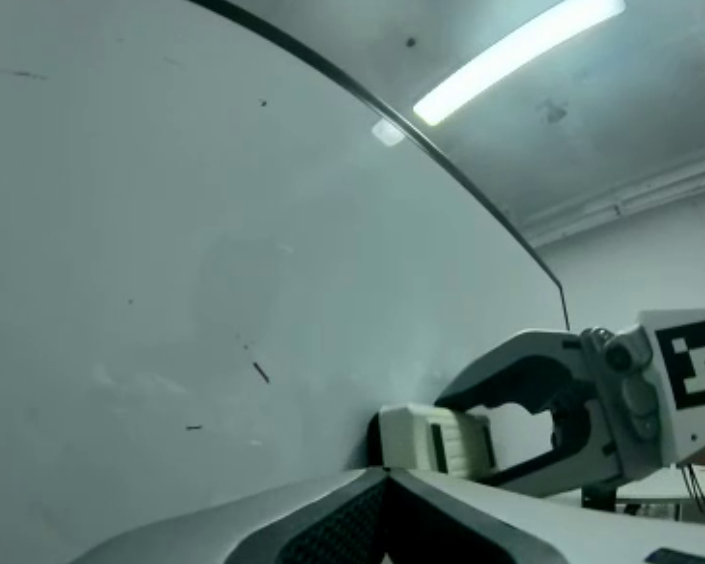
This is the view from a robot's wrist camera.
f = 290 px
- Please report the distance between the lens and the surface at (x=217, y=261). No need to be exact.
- Approx. 13 centimetres
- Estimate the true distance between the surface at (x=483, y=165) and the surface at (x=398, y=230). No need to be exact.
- Approx. 218 centimetres
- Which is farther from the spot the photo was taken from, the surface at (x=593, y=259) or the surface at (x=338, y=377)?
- The surface at (x=593, y=259)
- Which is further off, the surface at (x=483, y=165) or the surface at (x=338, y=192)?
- The surface at (x=483, y=165)
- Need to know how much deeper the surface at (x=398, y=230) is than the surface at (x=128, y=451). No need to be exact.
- Approx. 15 centimetres
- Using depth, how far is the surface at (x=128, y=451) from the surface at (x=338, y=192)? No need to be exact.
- Approx. 18 centimetres
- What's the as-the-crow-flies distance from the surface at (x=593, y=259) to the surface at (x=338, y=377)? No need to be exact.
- Approx. 285 centimetres
